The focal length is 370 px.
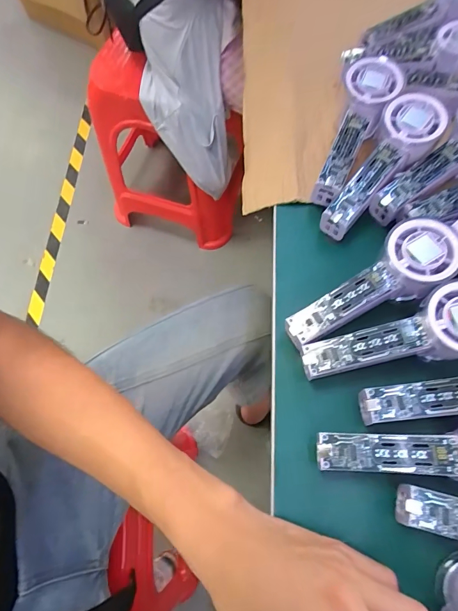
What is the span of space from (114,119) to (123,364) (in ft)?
2.26

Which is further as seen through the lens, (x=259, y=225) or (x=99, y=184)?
(x=99, y=184)

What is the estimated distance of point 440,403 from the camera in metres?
0.27

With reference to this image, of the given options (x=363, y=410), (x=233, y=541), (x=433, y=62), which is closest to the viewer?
(x=233, y=541)

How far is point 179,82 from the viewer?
2.692 feet

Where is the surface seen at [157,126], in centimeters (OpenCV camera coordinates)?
(-17.0, -42.5, 89.1)

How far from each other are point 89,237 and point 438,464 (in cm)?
126.3

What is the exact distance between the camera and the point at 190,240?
124.1 centimetres

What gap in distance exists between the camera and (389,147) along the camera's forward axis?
345 millimetres

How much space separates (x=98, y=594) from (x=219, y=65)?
0.87 meters

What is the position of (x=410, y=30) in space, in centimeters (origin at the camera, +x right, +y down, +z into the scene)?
(20.5, -31.0, 42.2)

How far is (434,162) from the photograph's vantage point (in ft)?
1.13

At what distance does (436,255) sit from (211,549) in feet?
0.86

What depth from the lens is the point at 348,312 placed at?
0.985 feet

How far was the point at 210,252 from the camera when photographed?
1236 millimetres

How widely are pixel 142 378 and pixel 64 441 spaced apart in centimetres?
20.7

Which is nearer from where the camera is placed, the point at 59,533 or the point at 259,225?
the point at 59,533

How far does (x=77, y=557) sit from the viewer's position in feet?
1.34

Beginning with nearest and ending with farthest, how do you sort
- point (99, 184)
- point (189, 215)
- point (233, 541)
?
1. point (233, 541)
2. point (189, 215)
3. point (99, 184)

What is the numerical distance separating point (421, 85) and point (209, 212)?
79.2 centimetres

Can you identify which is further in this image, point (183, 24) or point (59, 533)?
point (183, 24)

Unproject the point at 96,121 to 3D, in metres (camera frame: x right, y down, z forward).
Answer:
(-0.341, -0.472, 0.961)

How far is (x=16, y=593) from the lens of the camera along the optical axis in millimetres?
349
